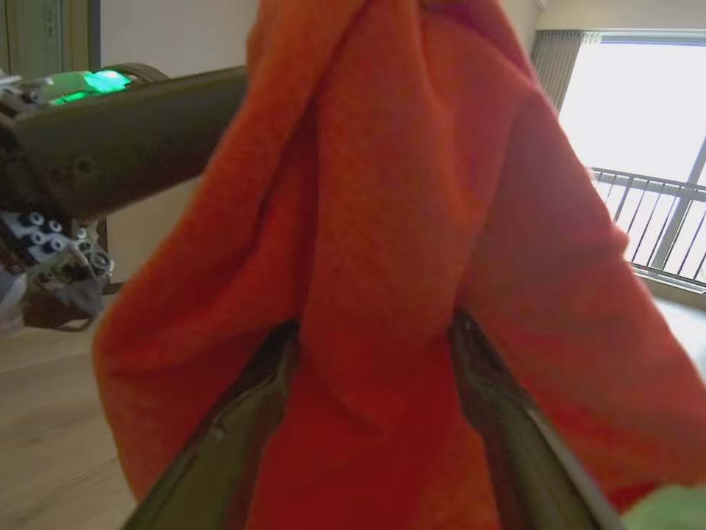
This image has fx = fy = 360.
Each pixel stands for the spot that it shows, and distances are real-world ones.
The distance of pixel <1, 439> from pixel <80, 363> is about 0.9 ft.
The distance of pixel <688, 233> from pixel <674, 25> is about 5.3 ft.
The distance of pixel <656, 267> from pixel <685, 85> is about 4.8 ft.
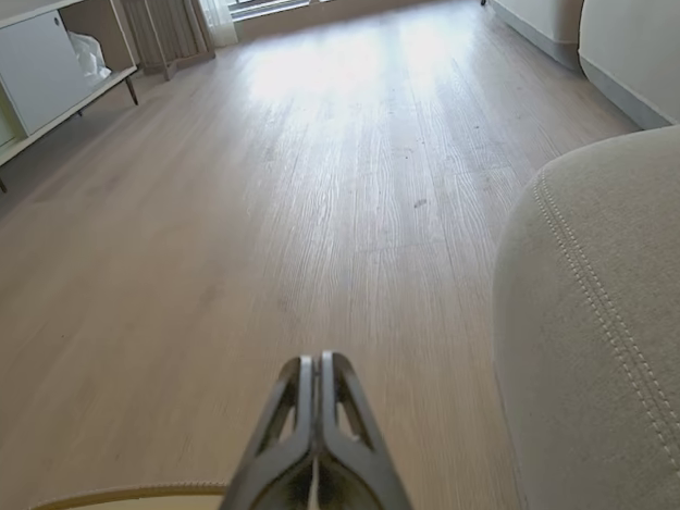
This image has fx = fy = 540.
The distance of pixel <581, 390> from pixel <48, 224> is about 5.1 ft.
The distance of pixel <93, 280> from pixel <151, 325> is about 1.0 ft.
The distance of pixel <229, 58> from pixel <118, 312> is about 7.4 ft.
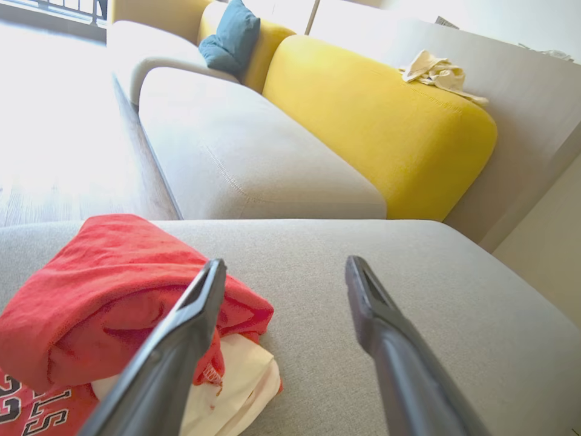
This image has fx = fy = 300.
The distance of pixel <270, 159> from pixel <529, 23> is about 3.8 ft.
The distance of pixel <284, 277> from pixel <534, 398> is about 1.3 ft.
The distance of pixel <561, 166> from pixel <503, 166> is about 0.5 ft.
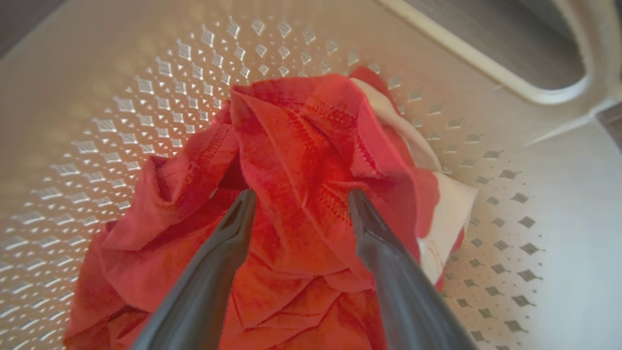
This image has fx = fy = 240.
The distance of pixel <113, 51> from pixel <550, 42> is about 1.5 ft.
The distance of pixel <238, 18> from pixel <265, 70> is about 0.2 ft.
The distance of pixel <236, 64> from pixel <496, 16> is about 1.0 ft.
